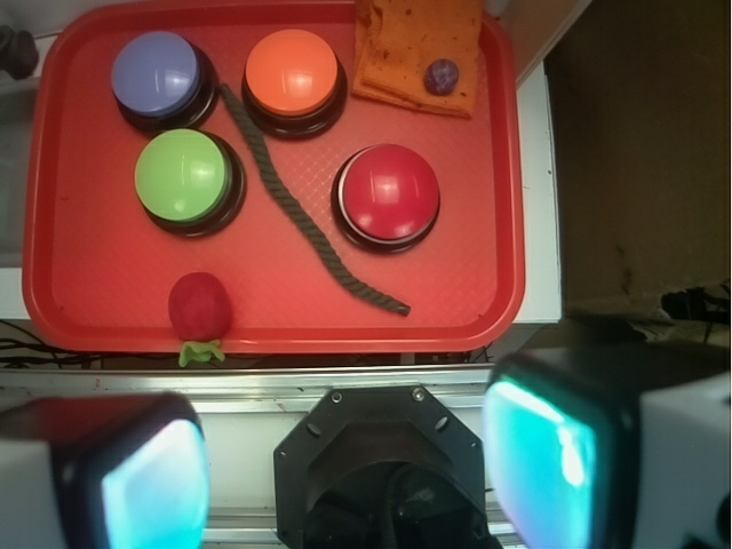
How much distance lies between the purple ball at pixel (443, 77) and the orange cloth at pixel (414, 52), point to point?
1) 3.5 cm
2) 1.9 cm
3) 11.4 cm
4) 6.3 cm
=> 1) 3.5 cm
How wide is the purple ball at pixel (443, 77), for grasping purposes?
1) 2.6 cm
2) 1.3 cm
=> 1) 2.6 cm
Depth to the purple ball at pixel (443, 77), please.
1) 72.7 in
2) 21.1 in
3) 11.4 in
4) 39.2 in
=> 3) 11.4 in
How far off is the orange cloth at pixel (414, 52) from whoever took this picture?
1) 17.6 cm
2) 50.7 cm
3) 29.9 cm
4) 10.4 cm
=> 3) 29.9 cm
